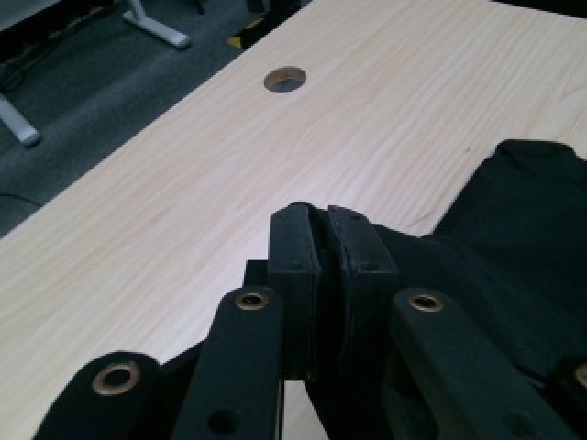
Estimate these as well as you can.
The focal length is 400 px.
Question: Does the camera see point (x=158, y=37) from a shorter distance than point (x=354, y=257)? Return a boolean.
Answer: false

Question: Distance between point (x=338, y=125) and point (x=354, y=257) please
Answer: roughly 33.4 centimeters

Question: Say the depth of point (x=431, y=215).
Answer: 32.5 centimeters.

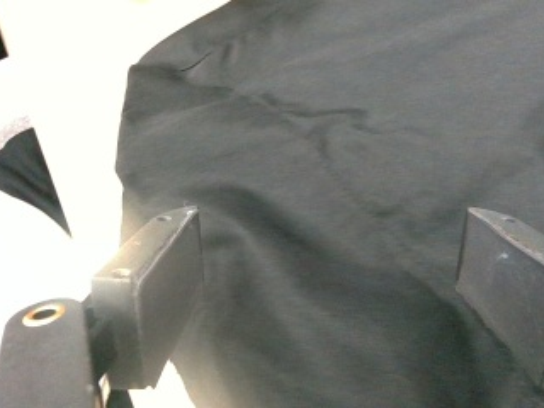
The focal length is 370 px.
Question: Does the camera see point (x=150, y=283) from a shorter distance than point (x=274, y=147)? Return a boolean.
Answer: true

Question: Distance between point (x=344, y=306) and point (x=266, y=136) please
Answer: roughly 9.2 centimeters

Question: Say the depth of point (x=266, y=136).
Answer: 18.5 centimeters.

